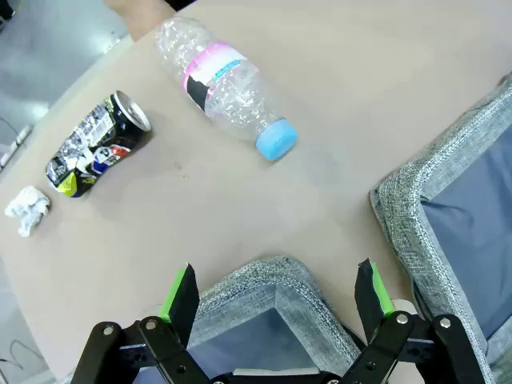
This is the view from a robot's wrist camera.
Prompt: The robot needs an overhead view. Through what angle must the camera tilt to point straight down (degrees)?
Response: 12

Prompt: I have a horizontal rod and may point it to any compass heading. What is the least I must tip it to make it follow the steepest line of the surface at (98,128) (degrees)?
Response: 13

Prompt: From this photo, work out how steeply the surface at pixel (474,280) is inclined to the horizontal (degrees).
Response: 2

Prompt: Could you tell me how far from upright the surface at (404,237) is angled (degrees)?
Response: 0

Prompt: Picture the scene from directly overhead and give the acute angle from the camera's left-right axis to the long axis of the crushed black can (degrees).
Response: 35

